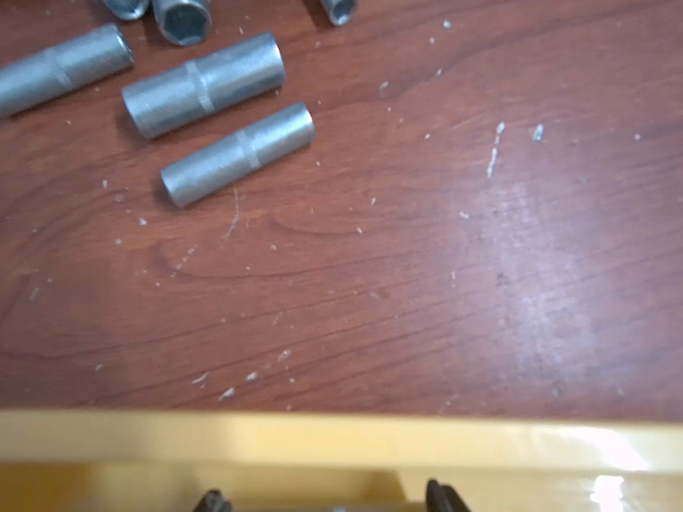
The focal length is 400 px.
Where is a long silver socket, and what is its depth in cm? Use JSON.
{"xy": [274, 136], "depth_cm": 12.2}
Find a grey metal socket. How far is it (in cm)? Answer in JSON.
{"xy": [74, 63], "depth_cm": 12.6}
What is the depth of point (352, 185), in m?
0.125
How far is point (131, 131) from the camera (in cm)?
12.9
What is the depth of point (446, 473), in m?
0.107
